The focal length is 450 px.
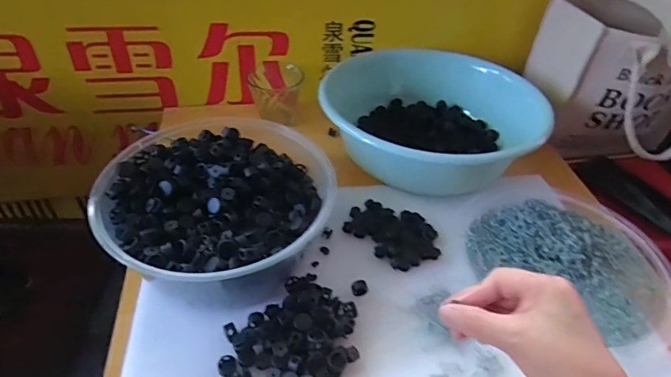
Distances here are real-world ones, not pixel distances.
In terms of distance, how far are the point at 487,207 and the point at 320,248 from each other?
0.762 feet

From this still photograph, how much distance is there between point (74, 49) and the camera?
0.704 meters

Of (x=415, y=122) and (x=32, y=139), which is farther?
(x=32, y=139)

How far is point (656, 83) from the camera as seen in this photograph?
65.7cm

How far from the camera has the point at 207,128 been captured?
572 millimetres

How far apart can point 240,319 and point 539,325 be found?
28.1 cm

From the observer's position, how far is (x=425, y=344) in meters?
0.455

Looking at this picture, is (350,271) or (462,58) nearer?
(350,271)

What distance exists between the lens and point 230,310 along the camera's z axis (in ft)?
1.560

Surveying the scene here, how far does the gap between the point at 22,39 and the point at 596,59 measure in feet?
2.787

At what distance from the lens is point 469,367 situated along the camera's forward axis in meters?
0.440

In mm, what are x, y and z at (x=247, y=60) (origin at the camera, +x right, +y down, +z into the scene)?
(-144, -209, 737)

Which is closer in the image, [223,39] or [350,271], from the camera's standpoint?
[350,271]

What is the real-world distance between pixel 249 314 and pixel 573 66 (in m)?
0.579

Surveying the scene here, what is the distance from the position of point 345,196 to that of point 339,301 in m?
0.155

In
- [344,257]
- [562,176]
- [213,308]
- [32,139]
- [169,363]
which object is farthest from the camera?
[32,139]

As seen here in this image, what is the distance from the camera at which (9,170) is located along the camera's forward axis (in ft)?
2.788

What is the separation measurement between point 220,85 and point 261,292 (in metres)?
0.424

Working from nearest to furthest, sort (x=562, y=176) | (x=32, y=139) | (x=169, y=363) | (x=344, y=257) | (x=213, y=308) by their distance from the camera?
1. (x=169, y=363)
2. (x=213, y=308)
3. (x=344, y=257)
4. (x=562, y=176)
5. (x=32, y=139)

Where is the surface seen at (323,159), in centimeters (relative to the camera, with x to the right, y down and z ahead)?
(-1.4, -3.3, 52.0)

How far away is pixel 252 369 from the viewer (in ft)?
1.393

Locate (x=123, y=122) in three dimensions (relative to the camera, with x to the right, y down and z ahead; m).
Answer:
(-0.375, -0.117, 0.796)

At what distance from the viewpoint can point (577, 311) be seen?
0.317 m
